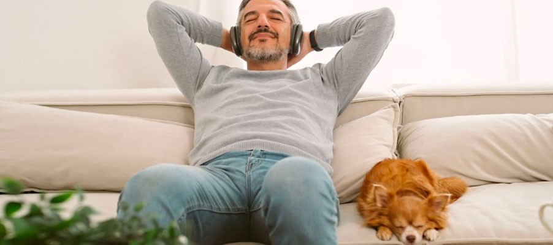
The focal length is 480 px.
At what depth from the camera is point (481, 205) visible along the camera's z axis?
4.76ft

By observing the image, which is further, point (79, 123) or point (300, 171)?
point (79, 123)

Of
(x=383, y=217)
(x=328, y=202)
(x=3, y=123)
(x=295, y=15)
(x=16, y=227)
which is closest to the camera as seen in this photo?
(x=16, y=227)

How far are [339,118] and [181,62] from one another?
2.12ft

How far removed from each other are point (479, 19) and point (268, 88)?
1278 mm

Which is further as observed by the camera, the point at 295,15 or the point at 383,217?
the point at 295,15

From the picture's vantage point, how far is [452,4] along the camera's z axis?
94.9 inches

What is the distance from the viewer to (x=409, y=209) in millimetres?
1400

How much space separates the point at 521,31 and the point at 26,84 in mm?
2444

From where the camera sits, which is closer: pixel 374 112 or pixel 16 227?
pixel 16 227

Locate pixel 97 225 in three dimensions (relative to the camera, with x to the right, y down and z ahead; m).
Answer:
(-0.21, 0.12, 0.55)

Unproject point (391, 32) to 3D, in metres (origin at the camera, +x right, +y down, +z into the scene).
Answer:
(0.45, -0.35, 1.89)

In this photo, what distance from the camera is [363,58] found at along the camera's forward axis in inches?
69.9

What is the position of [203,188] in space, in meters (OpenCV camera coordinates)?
(-0.19, 0.17, 1.24)

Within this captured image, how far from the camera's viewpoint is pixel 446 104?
196cm

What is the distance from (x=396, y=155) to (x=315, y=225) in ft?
3.01

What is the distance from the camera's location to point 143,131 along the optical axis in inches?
67.6

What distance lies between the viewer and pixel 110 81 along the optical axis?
2391 mm

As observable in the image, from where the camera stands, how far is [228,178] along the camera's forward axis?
138 centimetres

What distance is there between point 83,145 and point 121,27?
96cm

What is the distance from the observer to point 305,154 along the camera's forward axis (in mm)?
1502

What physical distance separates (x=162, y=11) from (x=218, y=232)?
3.18 ft

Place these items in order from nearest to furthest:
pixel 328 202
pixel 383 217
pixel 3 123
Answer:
pixel 328 202 < pixel 383 217 < pixel 3 123
